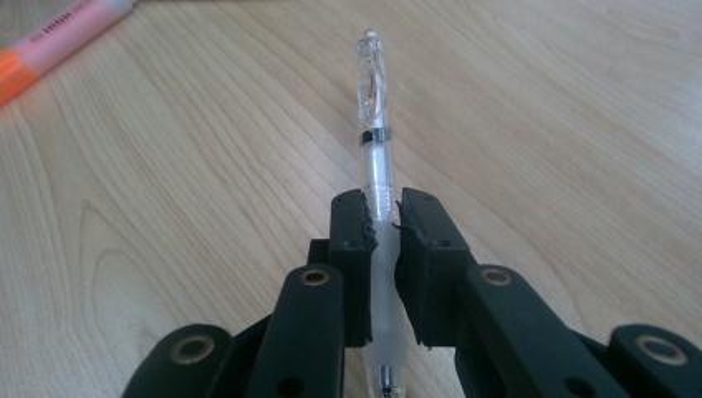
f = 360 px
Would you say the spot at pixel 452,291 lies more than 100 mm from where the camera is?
No.
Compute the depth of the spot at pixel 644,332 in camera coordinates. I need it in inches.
Maybe 2.2 in.
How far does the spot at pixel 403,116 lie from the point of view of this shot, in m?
Depth: 0.174 m.
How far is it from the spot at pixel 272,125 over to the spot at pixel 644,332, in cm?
Around 16.0 cm.
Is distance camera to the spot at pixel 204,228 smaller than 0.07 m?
No.
